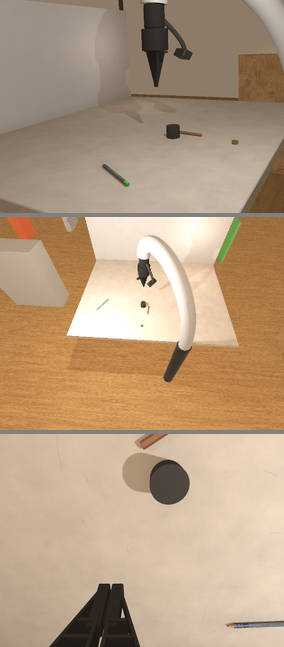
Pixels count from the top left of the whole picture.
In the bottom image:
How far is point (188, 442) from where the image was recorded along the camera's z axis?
0.655 ft

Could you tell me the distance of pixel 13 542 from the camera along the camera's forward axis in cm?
26.9

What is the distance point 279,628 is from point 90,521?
1.195ft

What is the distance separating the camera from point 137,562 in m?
0.28

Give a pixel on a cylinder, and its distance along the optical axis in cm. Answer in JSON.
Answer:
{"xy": [169, 482], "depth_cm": 18.6}

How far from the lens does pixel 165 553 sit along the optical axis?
266mm

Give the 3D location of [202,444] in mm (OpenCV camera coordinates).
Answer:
(63, -100, 200)

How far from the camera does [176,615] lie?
1.071 feet

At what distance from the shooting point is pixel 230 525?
24.2 centimetres

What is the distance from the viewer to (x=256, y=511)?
0.23 metres

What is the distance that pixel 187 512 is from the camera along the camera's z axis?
237mm

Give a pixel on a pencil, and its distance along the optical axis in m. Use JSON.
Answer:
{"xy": [271, 624], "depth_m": 0.318}

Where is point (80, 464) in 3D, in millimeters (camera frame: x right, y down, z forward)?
(-69, -85, 215)
